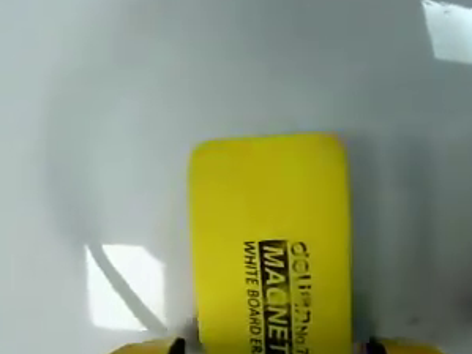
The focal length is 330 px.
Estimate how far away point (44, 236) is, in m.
0.13
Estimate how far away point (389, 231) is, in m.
0.12
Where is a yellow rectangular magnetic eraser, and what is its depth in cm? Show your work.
Pixel: (270, 198)
Opposite edges: (198, 299), (349, 290)
Size in pixels = sqrt((349 - 198)**2 + (299 - 290)**2) = 151 px
Physical size ~ 4.3 cm
Depth = focal length * physical size / size in pixels = 330 * 4.3 / 151 = 9.4 cm
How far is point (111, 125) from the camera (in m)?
0.13
